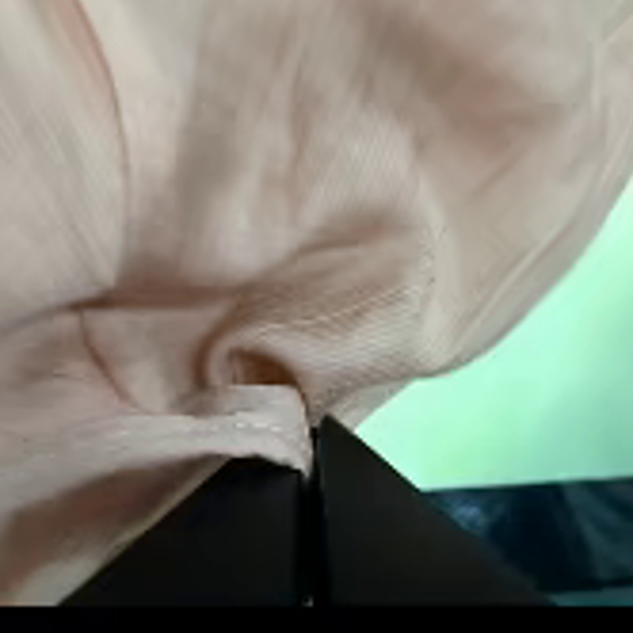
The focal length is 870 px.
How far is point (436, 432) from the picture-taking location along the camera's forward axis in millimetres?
231

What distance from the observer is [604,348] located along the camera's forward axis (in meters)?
0.234

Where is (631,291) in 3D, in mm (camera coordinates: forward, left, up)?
(231, -82, 6)

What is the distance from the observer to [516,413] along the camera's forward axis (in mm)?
234

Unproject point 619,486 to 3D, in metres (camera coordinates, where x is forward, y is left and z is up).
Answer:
(0.246, -0.085, -0.048)

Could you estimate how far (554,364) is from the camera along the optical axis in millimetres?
232

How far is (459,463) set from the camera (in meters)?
0.235

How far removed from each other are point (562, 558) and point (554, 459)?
3.1cm

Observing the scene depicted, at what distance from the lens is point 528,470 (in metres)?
0.240

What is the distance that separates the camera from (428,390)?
229 mm

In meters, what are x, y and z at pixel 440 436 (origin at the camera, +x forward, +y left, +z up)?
(0.232, -0.033, -0.032)

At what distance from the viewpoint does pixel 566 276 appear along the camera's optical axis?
0.226m

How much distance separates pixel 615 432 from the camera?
0.242m

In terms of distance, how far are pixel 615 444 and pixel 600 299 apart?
4.3cm
